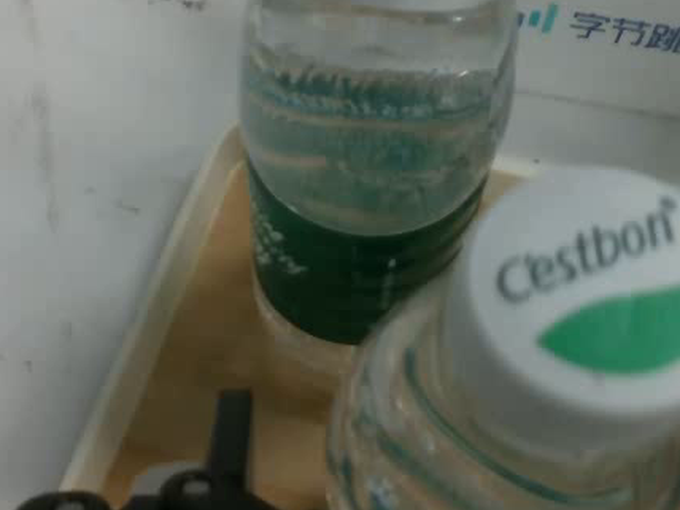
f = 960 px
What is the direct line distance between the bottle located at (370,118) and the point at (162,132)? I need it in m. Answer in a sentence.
The distance is about 0.167 m.
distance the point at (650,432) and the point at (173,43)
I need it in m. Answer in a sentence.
That's roughly 0.281 m.
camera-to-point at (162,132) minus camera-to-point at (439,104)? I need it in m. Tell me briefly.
Close to 0.150 m.
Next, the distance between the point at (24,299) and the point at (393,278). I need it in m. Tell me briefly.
About 0.134 m.
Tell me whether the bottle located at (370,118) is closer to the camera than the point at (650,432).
no
